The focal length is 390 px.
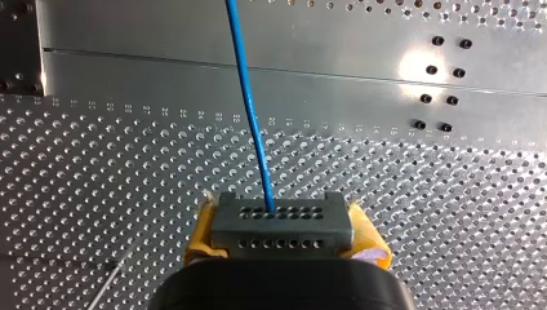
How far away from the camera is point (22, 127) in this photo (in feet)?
1.44

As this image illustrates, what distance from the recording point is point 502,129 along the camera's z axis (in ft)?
1.45

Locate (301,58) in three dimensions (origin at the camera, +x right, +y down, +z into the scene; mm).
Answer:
(28, -115, 416)

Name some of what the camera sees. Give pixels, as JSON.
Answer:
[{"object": "grey connector", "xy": [280, 226]}]

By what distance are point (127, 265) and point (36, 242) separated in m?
0.11

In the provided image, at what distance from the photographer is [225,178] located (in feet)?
1.51

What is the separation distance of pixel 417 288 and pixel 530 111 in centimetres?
25.2

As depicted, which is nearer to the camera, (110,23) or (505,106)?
(110,23)

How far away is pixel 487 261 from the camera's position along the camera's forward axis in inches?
19.54

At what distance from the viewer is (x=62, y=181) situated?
18.03 inches

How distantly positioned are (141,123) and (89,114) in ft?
0.19

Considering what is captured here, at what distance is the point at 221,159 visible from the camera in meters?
0.45

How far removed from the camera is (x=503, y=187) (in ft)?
1.52

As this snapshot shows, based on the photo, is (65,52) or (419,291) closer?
(65,52)

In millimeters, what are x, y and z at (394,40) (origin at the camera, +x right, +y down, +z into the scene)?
(125, -132, 411)

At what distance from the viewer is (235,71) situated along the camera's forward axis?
1.377 ft

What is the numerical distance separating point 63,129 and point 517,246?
56.3cm

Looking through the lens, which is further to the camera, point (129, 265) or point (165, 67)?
point (129, 265)
